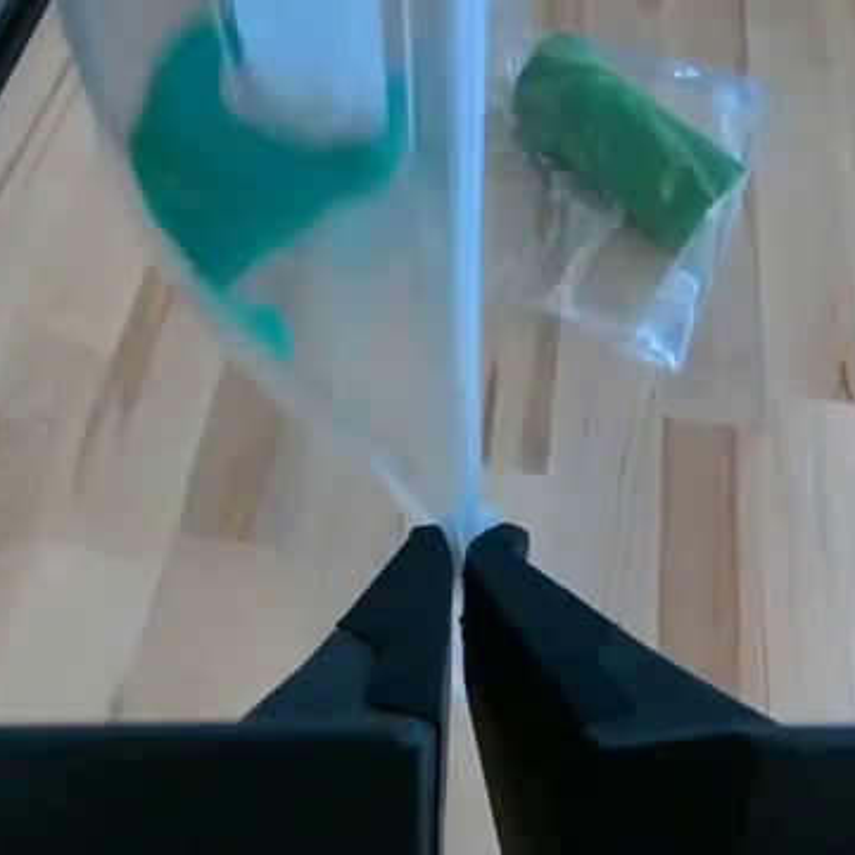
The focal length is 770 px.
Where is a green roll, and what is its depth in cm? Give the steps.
Location: (594, 122)
Opposite edges: (524, 69), (706, 211)
Size in the image = sqrt((706 - 524)^2 + (211 - 69)^2) = 231 px
Actual size ≈ 10.1 cm
Depth = focal length * actual size / size in the image = 770 * 10.1 / 231 = 33.7 cm
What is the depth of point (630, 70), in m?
0.389
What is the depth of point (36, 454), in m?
0.285
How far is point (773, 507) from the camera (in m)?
0.292
